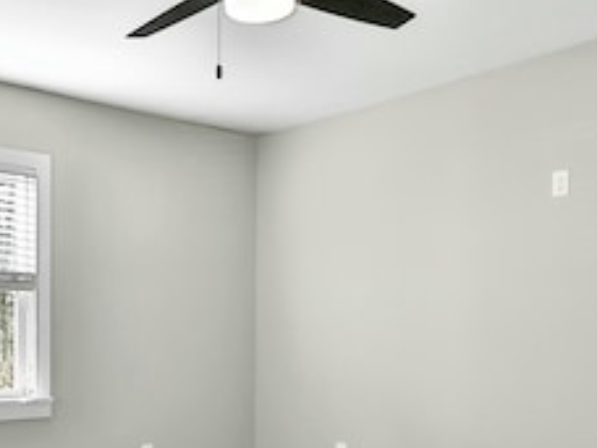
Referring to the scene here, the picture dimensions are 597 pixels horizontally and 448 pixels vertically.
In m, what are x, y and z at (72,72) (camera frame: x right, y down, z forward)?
(-1.21, -0.79, 4.28)

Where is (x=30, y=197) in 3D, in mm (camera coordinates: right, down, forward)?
(-1535, -147, 4491)

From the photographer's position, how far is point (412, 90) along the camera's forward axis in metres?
4.87

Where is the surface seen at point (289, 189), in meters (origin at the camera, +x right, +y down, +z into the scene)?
(-0.08, -0.21, 5.59)

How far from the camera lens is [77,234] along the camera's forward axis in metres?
4.69

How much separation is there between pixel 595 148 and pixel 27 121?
2.97m

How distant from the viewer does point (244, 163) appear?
574 centimetres

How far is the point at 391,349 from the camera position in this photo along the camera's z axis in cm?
487

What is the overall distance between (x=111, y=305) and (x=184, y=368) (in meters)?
0.71

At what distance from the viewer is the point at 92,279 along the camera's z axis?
475 cm

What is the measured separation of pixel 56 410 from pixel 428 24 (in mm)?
2836

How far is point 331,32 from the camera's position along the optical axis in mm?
3856

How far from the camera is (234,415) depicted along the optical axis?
5.47m

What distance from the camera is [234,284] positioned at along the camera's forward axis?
5587 mm

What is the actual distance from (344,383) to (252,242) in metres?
1.25

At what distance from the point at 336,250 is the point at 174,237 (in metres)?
1.05

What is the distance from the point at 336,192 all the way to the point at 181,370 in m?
1.52

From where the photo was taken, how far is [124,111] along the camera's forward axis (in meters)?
5.05
